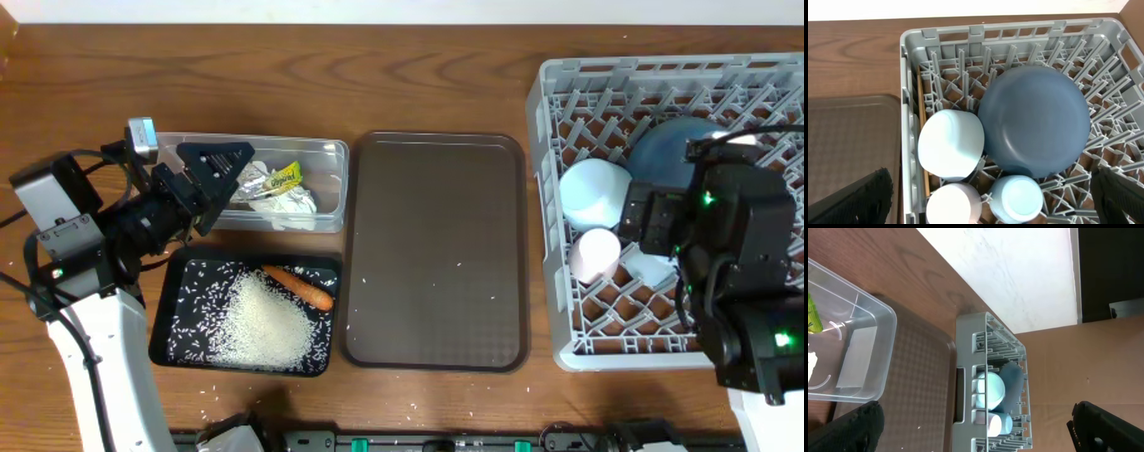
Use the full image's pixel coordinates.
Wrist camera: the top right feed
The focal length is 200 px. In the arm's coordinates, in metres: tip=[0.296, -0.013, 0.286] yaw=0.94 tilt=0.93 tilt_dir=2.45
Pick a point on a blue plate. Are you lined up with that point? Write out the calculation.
Blue plate: pixel (1034, 121)
Where the gripper would land if lowered vertically: (974, 208)
Gap right in the picture ~ 0.087 m
Gap up in the picture ~ 0.120 m
Picture right, in the arm's axes = (cos(yaw), sin(yaw)) = (cos(0.94), sin(0.94)) = (0.590, 0.808)
Picture up, in the arm's axes = (-sin(yaw), cos(yaw)) = (-0.808, 0.590)
Move = gap right * picture right + gap up * picture up = 0.087 * (0.590, 0.808) + 0.120 * (-0.808, 0.590) = (-0.046, 0.141) m
New position = tip + move = (0.296, -0.013) + (-0.046, 0.141) = (0.250, 0.128) m
Length of the move = sqrt((-0.046)**2 + 0.141**2) = 0.148 m
Lined up (within 0.02 m)? 0.148 >= 0.02, so no
